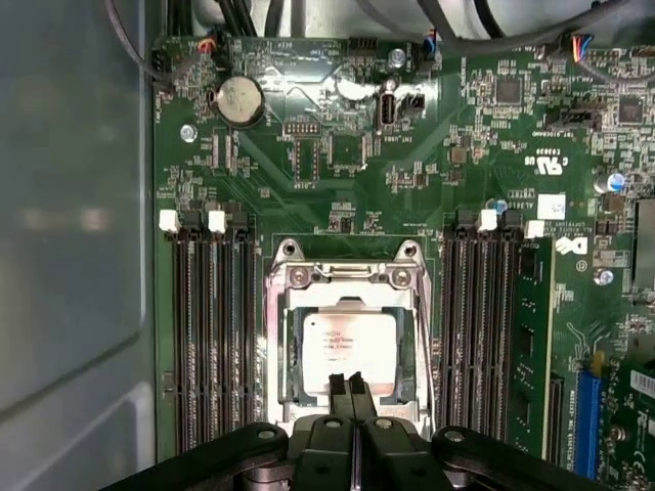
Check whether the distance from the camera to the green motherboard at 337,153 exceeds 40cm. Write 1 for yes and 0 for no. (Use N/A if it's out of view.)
0
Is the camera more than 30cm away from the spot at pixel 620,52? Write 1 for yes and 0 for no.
0
